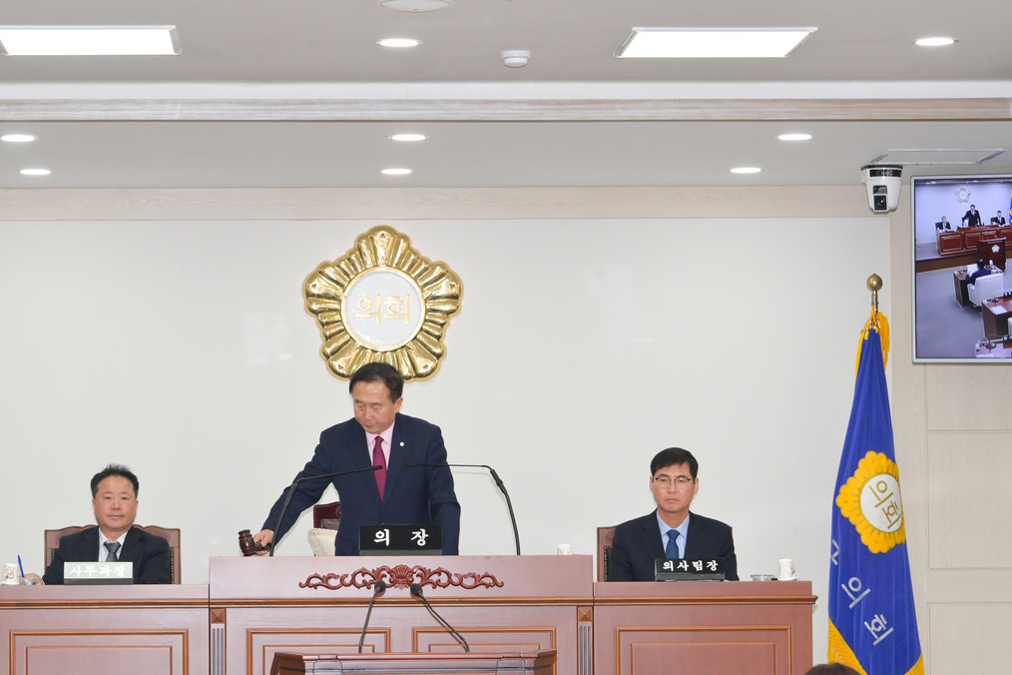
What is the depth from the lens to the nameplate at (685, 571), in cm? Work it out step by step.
Edges: (654, 572), (725, 572)
True span parallel to the image plane ≈ 25.3 cm
Span in the image = 725 − 654 = 71 px
Focal length ≈ 3010 px
Depth = focal length × true span / span in the image = 3010 × 25.3 / 71 = 1072.6 cm
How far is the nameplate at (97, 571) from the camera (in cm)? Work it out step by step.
Edges: (63, 573), (133, 573)
True span parallel to the image plane ≈ 25.0 cm
Span in the image = 133 − 63 = 70 px
Depth = focal length × true span / span in the image = 3010 × 25.0 / 70 = 1075.0 cm
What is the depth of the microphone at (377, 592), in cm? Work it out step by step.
Edges: (384, 582), (358, 651)
True span parallel to the image plane ≈ 22.7 cm
Span in the image = √((384 − 358)² + (651 − 582)²) = 74 px
Depth = focal length × true span / span in the image = 3010 × 22.7 / 74 = 923.3 cm
